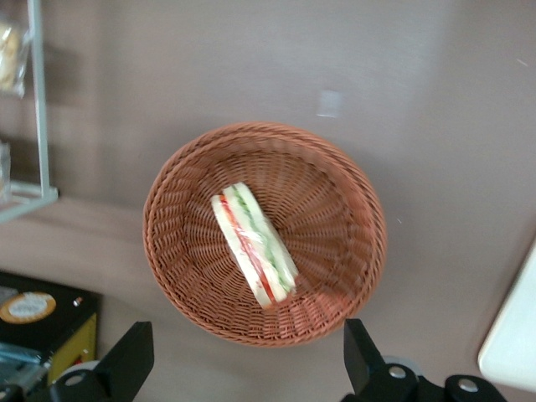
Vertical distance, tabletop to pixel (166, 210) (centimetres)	4.1
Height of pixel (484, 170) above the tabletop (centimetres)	0.0
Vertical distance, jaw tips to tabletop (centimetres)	27.8
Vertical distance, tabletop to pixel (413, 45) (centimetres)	0.0
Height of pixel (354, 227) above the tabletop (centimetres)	2.5
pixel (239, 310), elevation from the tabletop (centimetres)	2.5
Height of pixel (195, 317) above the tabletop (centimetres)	5.8
